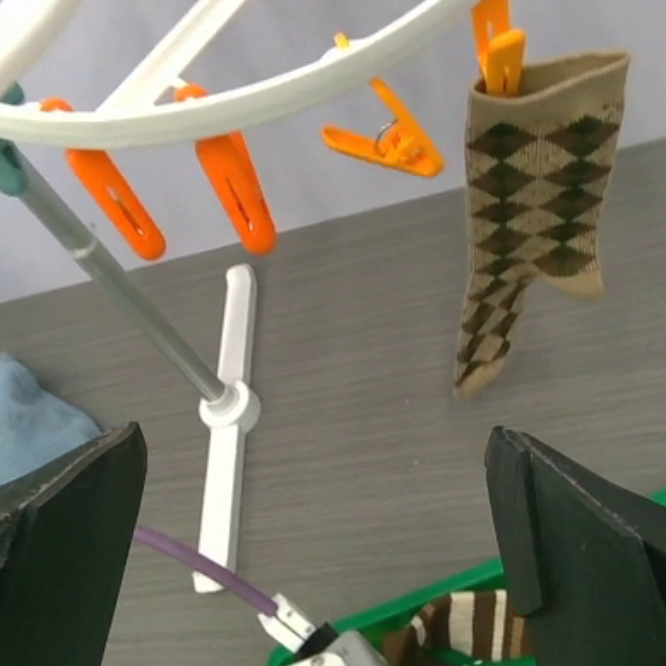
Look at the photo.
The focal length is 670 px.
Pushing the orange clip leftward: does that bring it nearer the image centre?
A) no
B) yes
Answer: B
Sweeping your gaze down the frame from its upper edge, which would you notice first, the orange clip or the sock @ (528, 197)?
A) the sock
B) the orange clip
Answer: B
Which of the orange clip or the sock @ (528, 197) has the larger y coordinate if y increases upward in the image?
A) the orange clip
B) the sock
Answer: A
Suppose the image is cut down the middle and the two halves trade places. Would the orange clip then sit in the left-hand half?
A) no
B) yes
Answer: B
